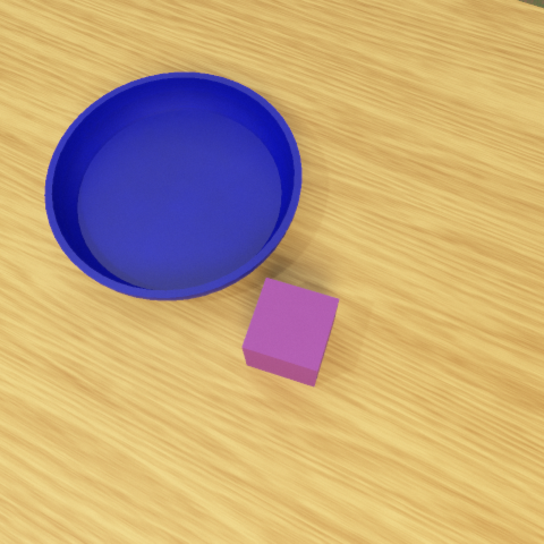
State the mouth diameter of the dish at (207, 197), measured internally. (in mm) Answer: 138
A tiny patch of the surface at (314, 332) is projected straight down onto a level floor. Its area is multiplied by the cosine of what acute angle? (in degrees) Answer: 0
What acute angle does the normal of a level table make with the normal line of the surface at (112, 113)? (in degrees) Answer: 72
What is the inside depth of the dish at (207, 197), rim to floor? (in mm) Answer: 22
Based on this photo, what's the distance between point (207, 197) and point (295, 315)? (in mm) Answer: 102
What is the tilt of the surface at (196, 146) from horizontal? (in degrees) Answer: 0
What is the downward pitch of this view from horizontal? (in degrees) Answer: 68
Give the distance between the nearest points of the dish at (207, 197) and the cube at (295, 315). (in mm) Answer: 12
